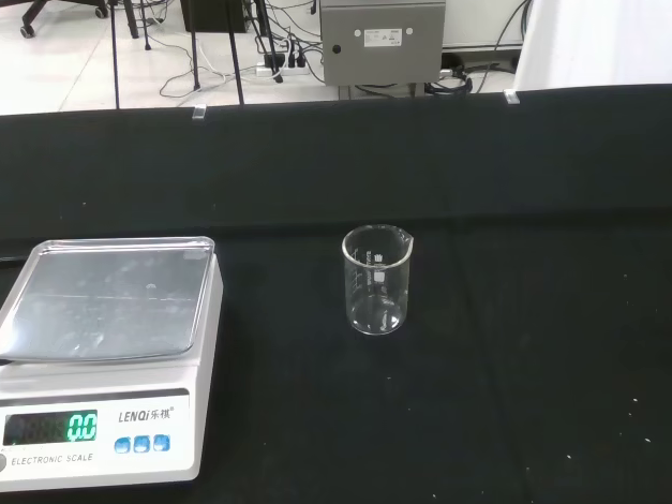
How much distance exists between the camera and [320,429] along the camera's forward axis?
58.8 centimetres

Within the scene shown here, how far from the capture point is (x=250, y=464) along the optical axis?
56.1cm

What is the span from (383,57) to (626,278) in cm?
155.3

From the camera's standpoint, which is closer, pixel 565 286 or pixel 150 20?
pixel 565 286

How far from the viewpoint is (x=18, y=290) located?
0.628m

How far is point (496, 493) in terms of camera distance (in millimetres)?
541

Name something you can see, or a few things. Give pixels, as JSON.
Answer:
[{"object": "beaker", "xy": [376, 280]}]

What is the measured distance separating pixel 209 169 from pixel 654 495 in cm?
64.6

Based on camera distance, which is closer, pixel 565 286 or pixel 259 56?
pixel 565 286

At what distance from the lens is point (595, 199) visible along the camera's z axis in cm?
85.3

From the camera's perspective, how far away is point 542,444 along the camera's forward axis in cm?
57.7

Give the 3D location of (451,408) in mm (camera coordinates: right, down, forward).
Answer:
(107, 145, 606)

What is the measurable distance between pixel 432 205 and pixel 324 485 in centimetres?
41.2

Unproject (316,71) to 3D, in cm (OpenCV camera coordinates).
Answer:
(-7.4, -69.5, 252.6)

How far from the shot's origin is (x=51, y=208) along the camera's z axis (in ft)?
2.727

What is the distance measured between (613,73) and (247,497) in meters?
1.365

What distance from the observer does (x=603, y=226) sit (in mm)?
813

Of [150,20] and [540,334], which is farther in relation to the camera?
[150,20]
